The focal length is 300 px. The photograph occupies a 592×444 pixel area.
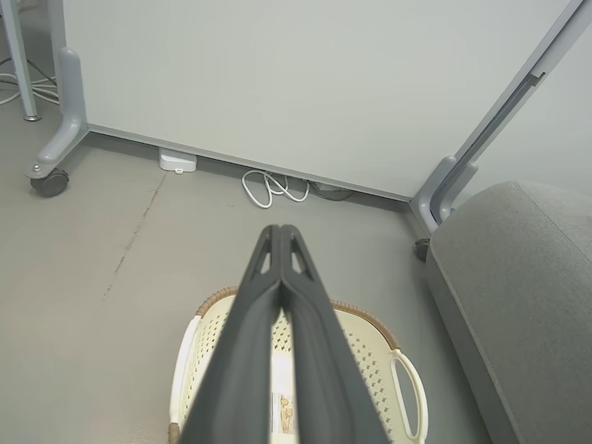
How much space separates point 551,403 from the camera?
39.5cm

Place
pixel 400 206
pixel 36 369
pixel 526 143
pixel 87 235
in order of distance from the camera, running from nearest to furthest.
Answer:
pixel 36 369 < pixel 87 235 < pixel 526 143 < pixel 400 206

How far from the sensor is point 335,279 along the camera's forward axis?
694 millimetres

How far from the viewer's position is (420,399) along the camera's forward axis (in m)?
0.368

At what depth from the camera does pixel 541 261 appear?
1.521ft

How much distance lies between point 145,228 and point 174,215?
7.1 centimetres

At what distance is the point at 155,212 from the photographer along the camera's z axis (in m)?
0.662

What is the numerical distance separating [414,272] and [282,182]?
44.0 cm

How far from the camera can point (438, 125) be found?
753mm

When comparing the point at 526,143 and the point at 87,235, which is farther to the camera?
the point at 526,143

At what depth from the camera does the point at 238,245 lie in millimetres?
674

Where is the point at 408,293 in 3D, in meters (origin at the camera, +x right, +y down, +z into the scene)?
(0.276, 0.175, 0.739)

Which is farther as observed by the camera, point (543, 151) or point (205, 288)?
point (543, 151)

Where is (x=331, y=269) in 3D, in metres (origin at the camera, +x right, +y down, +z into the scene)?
(0.085, 0.113, 0.712)

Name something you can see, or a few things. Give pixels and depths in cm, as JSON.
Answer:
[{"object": "basket", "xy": [372, 361], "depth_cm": 45.1}]

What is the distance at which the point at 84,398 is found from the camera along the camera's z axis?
0.398 m

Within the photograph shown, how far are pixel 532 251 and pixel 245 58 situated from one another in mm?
636

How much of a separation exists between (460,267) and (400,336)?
0.189 m
